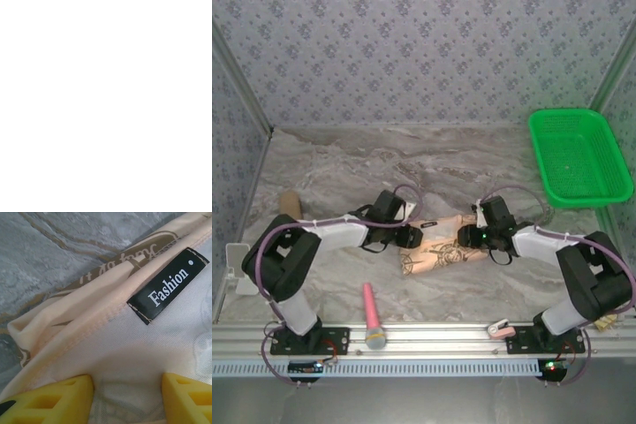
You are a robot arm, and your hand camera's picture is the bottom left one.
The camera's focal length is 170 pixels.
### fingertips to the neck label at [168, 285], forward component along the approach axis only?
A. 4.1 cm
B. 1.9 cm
B

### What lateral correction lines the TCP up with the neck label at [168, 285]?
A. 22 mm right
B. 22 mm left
A

